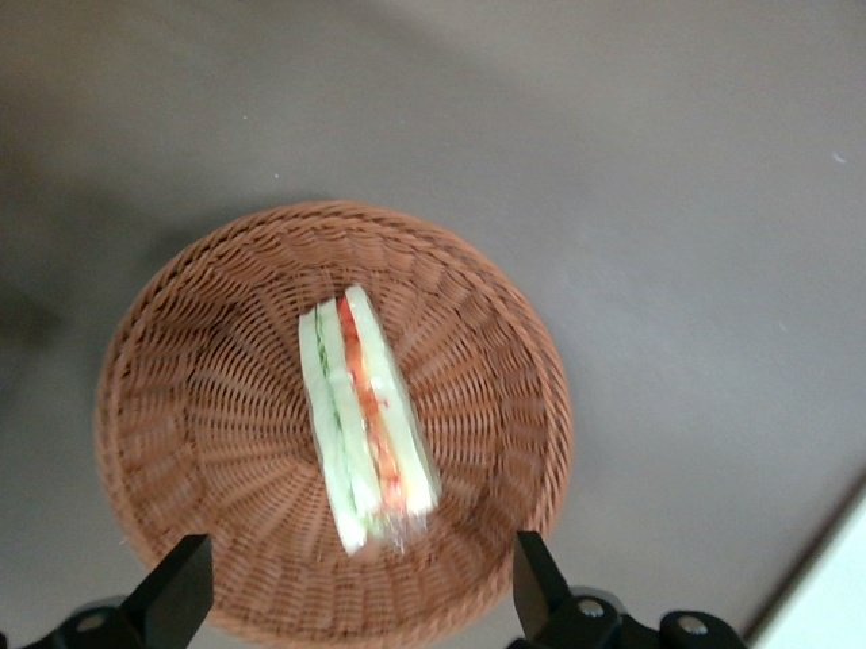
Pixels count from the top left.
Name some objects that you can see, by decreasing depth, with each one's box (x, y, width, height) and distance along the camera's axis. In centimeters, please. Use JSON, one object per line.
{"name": "brown wicker basket", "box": [96, 201, 476, 447], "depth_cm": 35.9}
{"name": "wrapped sandwich", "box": [299, 285, 141, 269], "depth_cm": 26.0}

